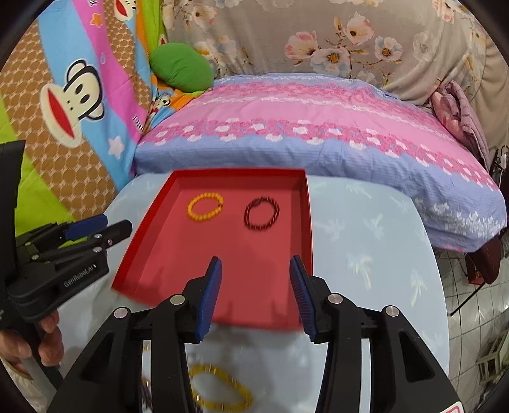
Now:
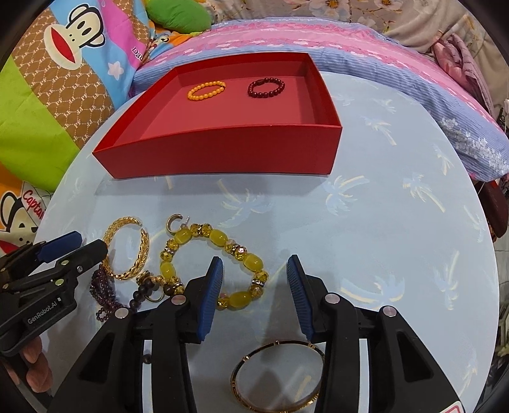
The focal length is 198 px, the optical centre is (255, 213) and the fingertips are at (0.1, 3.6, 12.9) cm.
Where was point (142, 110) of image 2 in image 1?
[146, 232]
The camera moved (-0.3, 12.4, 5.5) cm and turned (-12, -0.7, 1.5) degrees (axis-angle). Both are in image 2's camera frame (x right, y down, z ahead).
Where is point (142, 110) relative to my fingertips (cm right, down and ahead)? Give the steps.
In image 1: (146, 232)
Lens distortion: too large to triangulate
Estimated depth ≈ 22.1 cm
Right of the camera ≈ -16.3 cm
Down from the camera ≈ -14.8 cm
From the fingertips = (right, down, depth) − fingertips = (-16.3, -14.8, 22.1) − (0.1, 3.6, 12.9) = (-16.4, -18.4, 9.2) cm
Is that point where the fingertips would close? no
